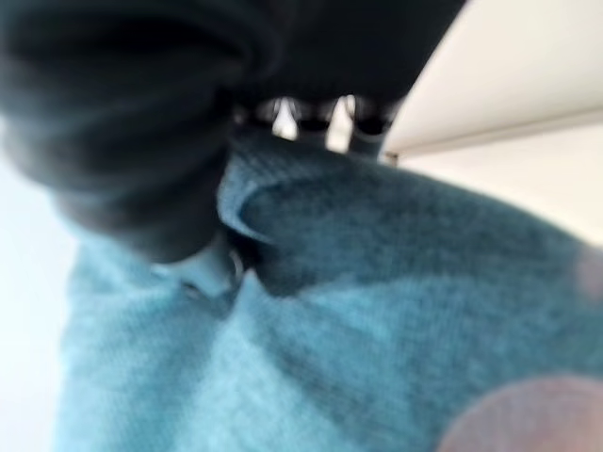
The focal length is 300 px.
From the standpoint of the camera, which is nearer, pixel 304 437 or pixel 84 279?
pixel 304 437

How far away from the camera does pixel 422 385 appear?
0.08 m

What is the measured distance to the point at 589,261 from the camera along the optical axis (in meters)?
0.08

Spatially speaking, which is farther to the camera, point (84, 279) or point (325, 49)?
point (84, 279)

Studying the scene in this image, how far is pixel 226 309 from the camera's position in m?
0.10

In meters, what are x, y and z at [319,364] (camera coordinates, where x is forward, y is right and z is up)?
(0.089, 0.010, -0.037)

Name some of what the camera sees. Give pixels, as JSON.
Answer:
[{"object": "fabric", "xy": [377, 310]}]

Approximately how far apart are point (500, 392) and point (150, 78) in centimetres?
10.7

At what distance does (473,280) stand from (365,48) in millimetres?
65

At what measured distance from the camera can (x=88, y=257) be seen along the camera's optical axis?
113 millimetres

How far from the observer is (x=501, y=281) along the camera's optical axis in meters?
0.08

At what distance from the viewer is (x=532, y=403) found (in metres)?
0.08

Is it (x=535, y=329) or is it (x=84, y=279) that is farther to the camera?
(x=84, y=279)

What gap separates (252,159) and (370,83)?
4.2 cm

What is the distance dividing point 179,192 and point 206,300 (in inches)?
2.06

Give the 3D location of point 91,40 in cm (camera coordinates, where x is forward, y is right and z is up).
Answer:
(3.8, -2.5, 2.5)

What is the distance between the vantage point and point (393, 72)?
0.247 ft

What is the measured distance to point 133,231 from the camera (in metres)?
0.06
